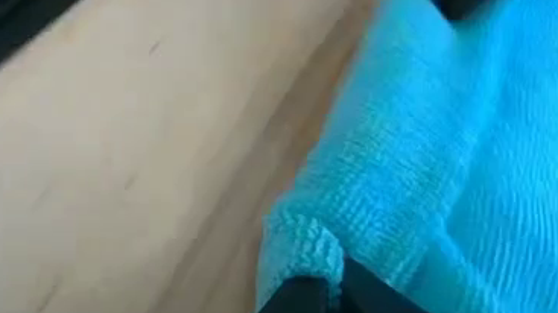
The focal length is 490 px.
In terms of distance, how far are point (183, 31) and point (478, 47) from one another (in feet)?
0.29

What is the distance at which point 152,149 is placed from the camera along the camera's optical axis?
11.3 centimetres

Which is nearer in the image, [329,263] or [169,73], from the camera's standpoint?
[329,263]

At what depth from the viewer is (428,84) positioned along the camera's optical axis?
0.14 m

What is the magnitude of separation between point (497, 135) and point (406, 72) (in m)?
0.03

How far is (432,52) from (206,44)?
0.212 feet

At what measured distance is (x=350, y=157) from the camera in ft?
0.38

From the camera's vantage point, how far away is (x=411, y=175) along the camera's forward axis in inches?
4.65

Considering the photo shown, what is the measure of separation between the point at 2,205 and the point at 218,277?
0.146 feet

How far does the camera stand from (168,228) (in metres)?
0.10

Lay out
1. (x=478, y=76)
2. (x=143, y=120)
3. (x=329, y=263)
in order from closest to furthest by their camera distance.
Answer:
(x=329, y=263), (x=143, y=120), (x=478, y=76)

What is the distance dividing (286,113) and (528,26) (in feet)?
0.33

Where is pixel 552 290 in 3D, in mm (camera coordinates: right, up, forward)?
(66, -32, 115)

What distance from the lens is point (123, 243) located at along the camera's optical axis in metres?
0.10

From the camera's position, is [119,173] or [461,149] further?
[461,149]

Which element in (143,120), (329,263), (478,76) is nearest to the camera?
(329,263)

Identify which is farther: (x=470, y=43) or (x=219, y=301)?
(x=470, y=43)

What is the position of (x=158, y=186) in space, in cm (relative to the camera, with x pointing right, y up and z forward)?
(-2.6, -0.7, 10.8)

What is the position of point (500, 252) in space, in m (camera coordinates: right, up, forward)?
(0.053, -0.023, 0.116)

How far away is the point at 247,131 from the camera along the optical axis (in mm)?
123

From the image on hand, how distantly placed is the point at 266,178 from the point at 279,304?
0.04 meters

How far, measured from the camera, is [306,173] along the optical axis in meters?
0.11

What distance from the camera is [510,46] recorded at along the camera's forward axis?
0.16 meters
